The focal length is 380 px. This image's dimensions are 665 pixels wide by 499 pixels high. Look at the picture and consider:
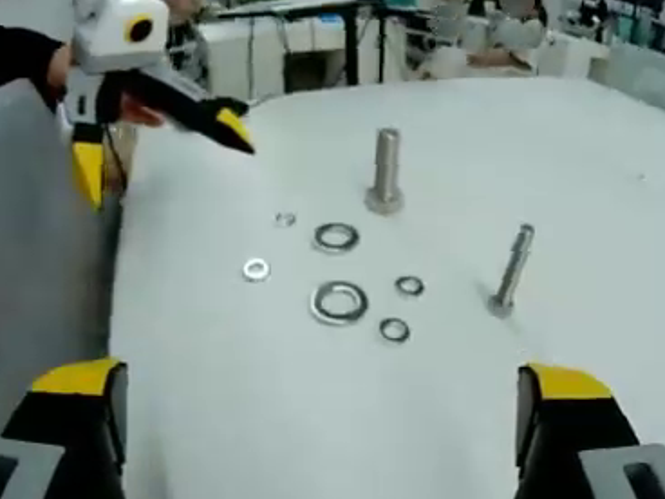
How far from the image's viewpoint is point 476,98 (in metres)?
0.629

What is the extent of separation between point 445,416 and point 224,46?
2.232 m

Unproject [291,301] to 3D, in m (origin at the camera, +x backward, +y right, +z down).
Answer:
(-0.252, -0.026, 0.034)

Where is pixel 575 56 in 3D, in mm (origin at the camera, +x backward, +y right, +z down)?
(-2762, 2359, -1715)

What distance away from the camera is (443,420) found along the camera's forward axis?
0.606 feet

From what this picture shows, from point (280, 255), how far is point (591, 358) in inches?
9.35

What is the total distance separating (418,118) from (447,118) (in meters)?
0.048

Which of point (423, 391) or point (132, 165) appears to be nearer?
point (423, 391)

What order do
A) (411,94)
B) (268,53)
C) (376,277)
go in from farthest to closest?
(268,53) > (411,94) > (376,277)

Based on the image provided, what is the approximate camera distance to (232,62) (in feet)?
6.499

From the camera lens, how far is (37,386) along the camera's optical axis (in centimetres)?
7.6

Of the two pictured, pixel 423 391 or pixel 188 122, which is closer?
pixel 423 391

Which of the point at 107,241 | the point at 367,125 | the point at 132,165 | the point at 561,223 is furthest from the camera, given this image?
the point at 367,125

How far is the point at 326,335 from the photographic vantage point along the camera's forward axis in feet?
0.757

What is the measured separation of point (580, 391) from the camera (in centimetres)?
8.6

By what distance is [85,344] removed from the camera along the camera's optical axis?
217 millimetres

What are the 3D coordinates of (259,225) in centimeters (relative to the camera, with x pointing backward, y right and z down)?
(-31.7, -6.1, -2.0)

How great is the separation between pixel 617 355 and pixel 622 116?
743 mm

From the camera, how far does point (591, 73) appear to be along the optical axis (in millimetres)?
2942

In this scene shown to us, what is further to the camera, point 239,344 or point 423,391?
point 239,344

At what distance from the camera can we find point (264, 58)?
193.0cm

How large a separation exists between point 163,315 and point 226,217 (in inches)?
4.57

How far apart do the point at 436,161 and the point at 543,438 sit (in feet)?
1.241
